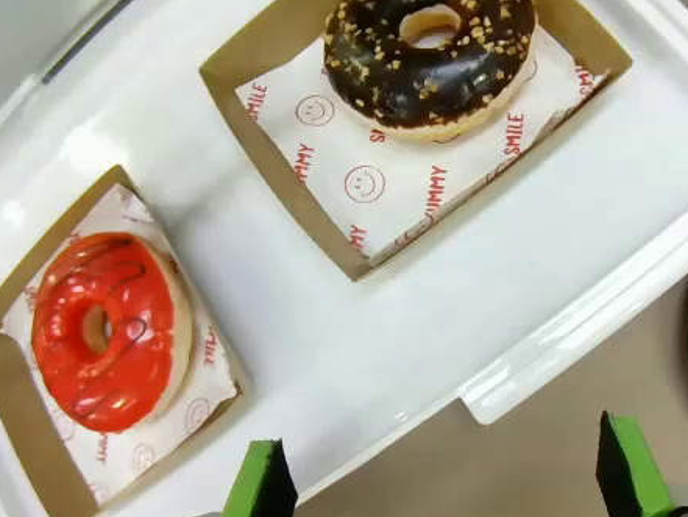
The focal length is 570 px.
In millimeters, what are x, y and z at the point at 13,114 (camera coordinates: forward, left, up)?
(313, 214, 92)

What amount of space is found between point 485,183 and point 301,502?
6.10 inches

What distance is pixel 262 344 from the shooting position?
0.25 metres

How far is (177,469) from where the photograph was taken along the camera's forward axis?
256 mm

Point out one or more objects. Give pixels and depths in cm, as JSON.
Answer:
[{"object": "red-glazed donut", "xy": [105, 328], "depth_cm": 25.4}]

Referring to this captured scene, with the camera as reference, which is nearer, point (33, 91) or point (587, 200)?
point (587, 200)

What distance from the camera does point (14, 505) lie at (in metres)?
0.27

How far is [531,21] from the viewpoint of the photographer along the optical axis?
209 millimetres

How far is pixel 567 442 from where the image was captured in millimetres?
211

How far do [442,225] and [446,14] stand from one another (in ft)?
0.31

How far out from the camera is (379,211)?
0.804ft

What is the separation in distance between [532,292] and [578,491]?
3.39 inches

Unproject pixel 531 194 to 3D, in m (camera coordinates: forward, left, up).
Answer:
(0.228, -0.078, 0.027)

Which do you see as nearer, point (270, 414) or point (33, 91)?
point (270, 414)

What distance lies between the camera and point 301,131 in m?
0.26

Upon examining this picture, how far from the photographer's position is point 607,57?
8.26 inches

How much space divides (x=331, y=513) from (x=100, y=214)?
7.14 inches

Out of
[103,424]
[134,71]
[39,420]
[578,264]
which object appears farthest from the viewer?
[134,71]
